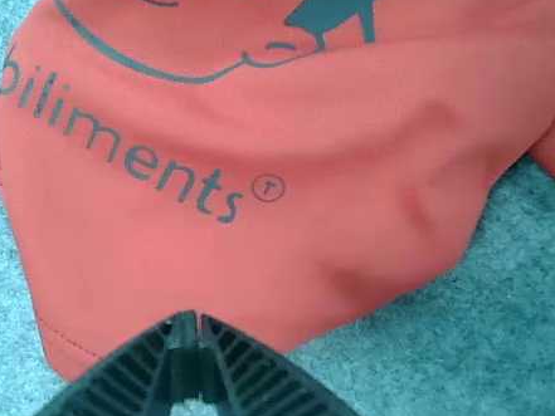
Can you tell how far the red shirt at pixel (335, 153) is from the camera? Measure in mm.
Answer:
approximately 177 millimetres
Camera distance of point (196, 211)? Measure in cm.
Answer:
approximately 18.7 centimetres
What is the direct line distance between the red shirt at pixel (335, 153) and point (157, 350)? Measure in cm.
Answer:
approximately 8.7 centimetres
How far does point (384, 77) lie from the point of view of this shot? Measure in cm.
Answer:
approximately 17.1 centimetres
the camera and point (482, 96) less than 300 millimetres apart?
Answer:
yes
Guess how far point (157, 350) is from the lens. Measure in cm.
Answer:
approximately 11.6 centimetres
